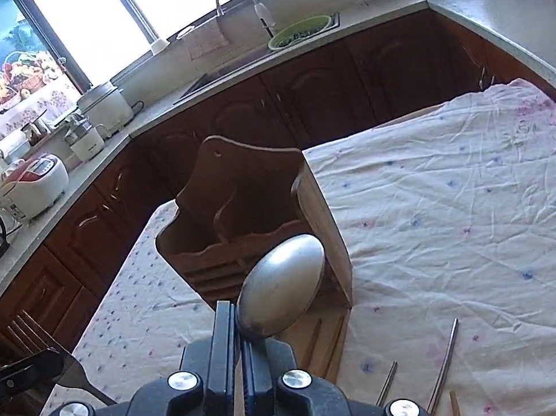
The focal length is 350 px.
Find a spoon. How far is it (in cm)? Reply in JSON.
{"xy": [282, 286], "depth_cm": 9.1}
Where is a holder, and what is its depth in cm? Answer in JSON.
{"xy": [225, 217], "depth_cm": 29.9}
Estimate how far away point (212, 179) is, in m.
0.34
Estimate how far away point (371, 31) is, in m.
1.04
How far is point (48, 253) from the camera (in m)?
1.14
